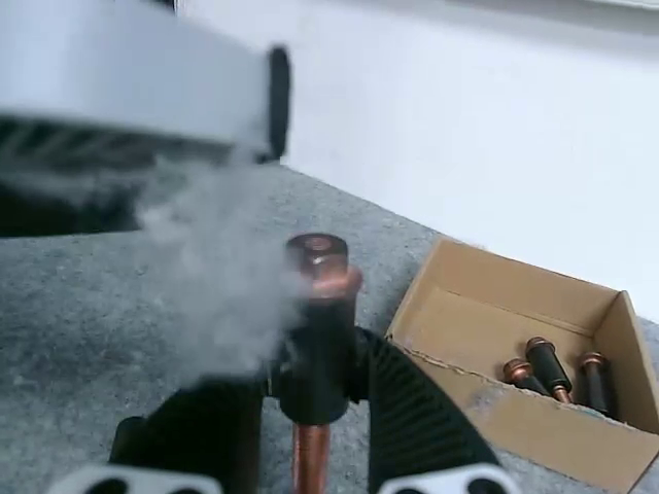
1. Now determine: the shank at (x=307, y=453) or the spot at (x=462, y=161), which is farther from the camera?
spot at (x=462, y=161)
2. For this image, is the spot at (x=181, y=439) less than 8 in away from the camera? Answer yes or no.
yes
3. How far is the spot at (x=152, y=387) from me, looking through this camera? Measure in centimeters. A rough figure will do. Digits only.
28
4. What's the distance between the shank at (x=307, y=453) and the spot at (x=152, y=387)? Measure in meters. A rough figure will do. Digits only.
0.19
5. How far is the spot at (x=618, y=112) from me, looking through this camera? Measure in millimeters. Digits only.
389
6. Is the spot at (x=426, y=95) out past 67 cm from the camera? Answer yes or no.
no
